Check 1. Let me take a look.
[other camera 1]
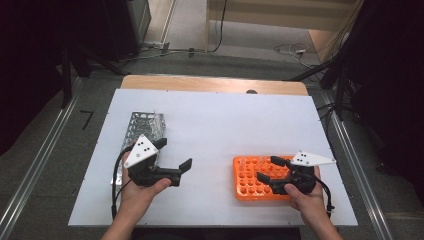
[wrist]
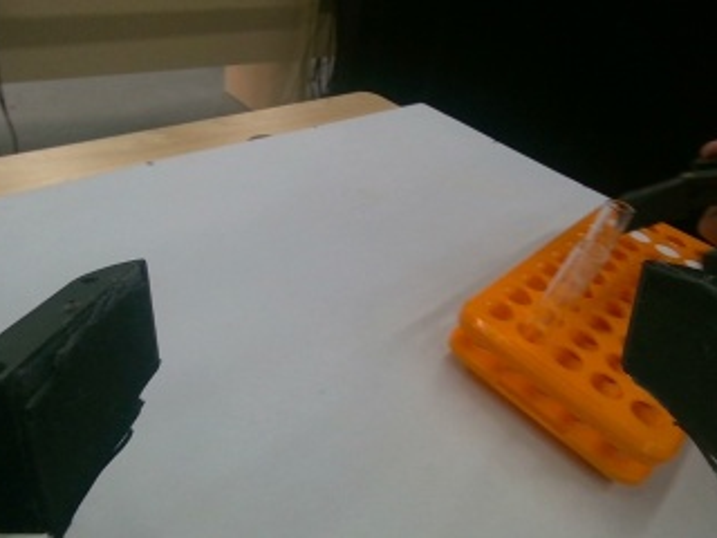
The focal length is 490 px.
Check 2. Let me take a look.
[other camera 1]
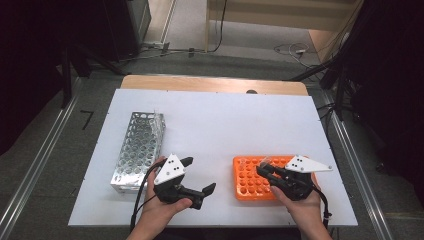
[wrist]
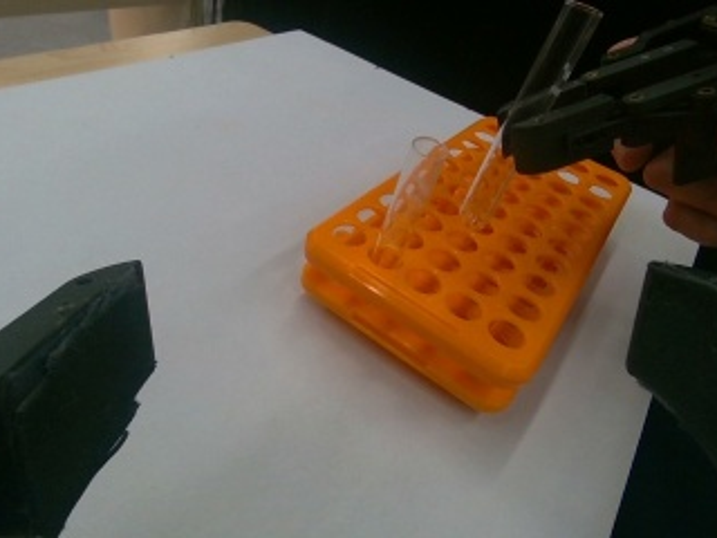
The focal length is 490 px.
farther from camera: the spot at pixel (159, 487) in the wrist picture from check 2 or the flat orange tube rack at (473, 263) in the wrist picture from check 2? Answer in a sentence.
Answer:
Looking at the spot at pixel (159, 487) in the wrist picture from check 2 and the flat orange tube rack at (473, 263) in the wrist picture from check 2, the one further back is the flat orange tube rack at (473, 263) in the wrist picture from check 2.
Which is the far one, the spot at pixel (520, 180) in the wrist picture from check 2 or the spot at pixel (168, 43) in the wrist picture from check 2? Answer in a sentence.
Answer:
Comparing how far the spot at pixel (520, 180) in the wrist picture from check 2 and the spot at pixel (168, 43) in the wrist picture from check 2 are from the camera, the farther is the spot at pixel (168, 43) in the wrist picture from check 2.
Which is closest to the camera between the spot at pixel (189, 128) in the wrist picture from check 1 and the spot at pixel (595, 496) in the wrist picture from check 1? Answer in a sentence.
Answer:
Between the spot at pixel (189, 128) in the wrist picture from check 1 and the spot at pixel (595, 496) in the wrist picture from check 1, the one more in the foreground is the spot at pixel (595, 496) in the wrist picture from check 1.
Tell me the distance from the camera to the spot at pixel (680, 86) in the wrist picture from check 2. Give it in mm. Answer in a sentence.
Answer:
The spot at pixel (680, 86) in the wrist picture from check 2 appears at a camera distance of 190 millimeters.
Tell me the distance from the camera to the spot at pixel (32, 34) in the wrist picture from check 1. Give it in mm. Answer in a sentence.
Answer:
The distance from the camera to the spot at pixel (32, 34) in the wrist picture from check 1 is 1283 millimeters.
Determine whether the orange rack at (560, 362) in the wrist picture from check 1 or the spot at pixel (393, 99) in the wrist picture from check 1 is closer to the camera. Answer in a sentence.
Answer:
Depth-wise, of the orange rack at (560, 362) in the wrist picture from check 1 and the spot at pixel (393, 99) in the wrist picture from check 1, the nearer is the orange rack at (560, 362) in the wrist picture from check 1.
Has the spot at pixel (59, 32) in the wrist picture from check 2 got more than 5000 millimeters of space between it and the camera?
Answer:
no
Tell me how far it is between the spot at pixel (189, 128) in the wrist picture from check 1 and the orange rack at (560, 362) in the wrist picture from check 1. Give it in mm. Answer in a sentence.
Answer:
The orange rack at (560, 362) in the wrist picture from check 1 lies at a distance from the spot at pixel (189, 128) in the wrist picture from check 1 of about 464 millimeters.
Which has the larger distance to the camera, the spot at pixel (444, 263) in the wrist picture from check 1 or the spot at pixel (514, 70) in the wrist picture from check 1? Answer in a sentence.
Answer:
Of the pair the spot at pixel (444, 263) in the wrist picture from check 1 and the spot at pixel (514, 70) in the wrist picture from check 1, the one farther out is the spot at pixel (514, 70) in the wrist picture from check 1.
